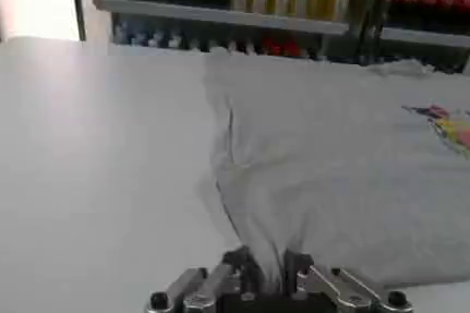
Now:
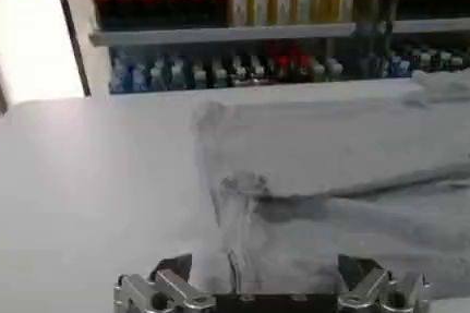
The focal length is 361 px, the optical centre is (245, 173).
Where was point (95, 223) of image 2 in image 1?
[66, 127]
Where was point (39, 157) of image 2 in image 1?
[28, 78]
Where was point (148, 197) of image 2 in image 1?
[115, 117]
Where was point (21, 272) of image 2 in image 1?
[0, 148]
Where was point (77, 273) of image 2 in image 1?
[45, 155]
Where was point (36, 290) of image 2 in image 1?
[10, 161]
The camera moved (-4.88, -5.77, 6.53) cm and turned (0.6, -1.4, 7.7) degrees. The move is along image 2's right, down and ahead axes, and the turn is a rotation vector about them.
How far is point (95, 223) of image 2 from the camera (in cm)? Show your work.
Match in image 1: (66, 127)
Lens distortion: small
Corrected for the turn = (66, 127) rotated by (-0.6, 1.4, -7.7) degrees = (73, 155)
Shift in y = 155 − 223 = -68 px
Pixels from centre = 155 − 173 = -18 px
Depth = (focal length × move down − pixels from centre × move ahead) / shift = (361 × (-5.77) − (-18) × 6.53) / (-68) = (-2082.97 − (-117.54)) / (-68) = -1965.43 / (-68) = 28.9 cm
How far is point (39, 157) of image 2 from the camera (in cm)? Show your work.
Match in image 1: (28, 78)
Lens distortion: small
Corrected for the turn = (28, 78) rotated by (-0.6, 1.4, -7.7) degrees = (30, 112)
Shift in y = 112 − 157 = -45 px
Pixels from centre = 112 − 173 = -61 px
Depth = (focal length × move down − pixels from centre × move ahead) / shift = (361 × (-5.77) − (-61) × 6.53) / (-45) = (-2082.97 − (-398.33)) / (-45) = -1684.64 / (-45) = 37.4 cm
